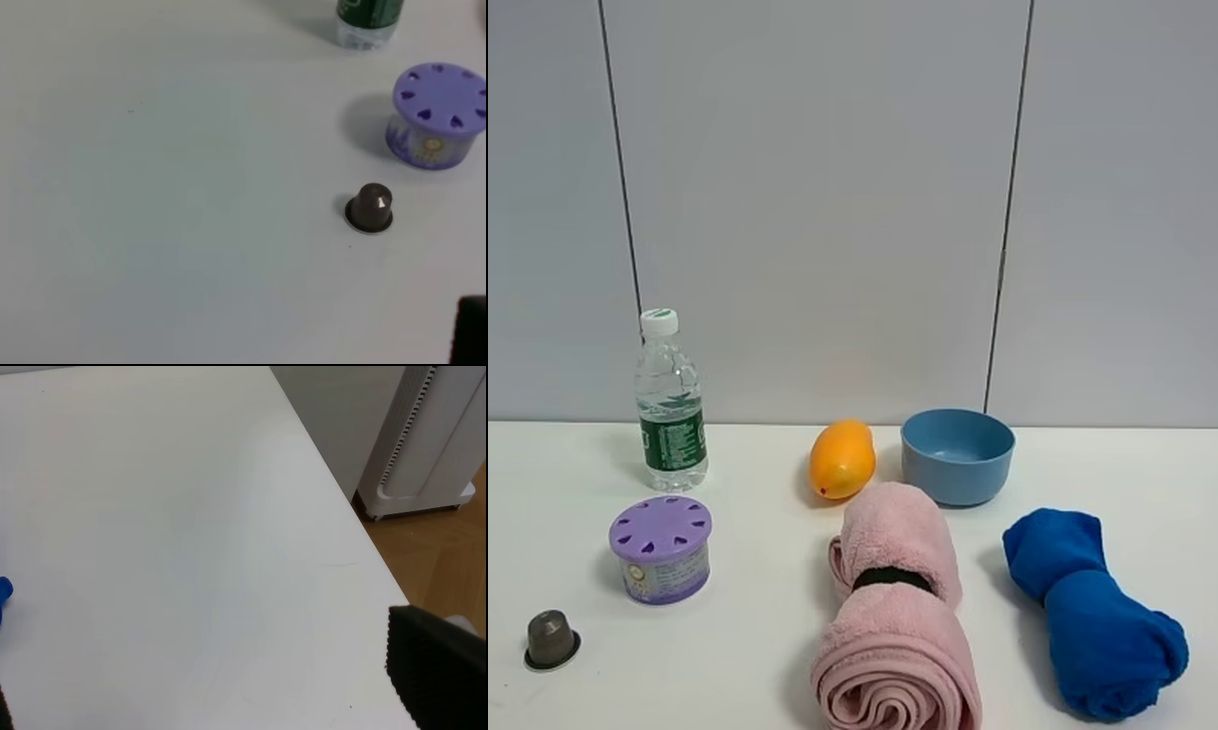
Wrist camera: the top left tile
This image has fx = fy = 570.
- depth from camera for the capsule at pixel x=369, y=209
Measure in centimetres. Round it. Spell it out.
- forty-two centimetres
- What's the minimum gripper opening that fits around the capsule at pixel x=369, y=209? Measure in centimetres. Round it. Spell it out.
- three centimetres
